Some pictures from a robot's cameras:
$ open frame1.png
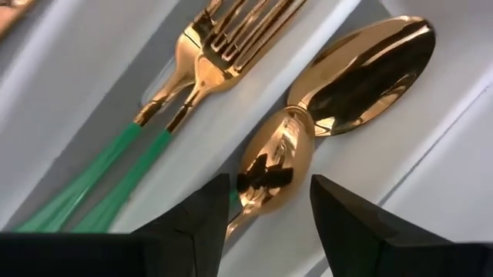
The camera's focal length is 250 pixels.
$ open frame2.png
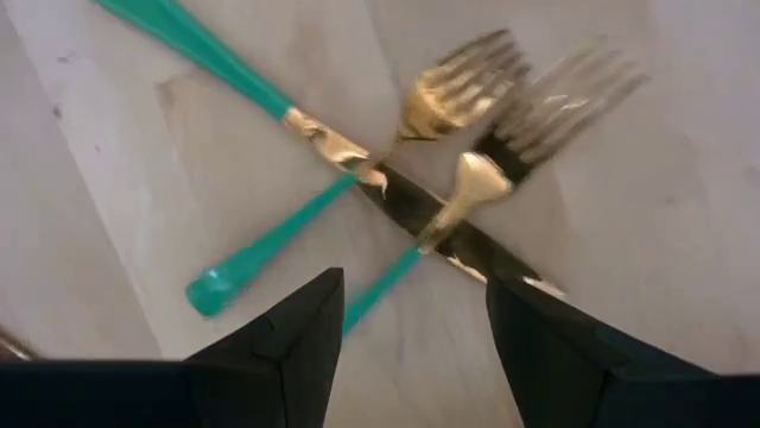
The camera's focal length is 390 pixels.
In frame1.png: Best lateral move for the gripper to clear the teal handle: right.
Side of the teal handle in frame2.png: left.
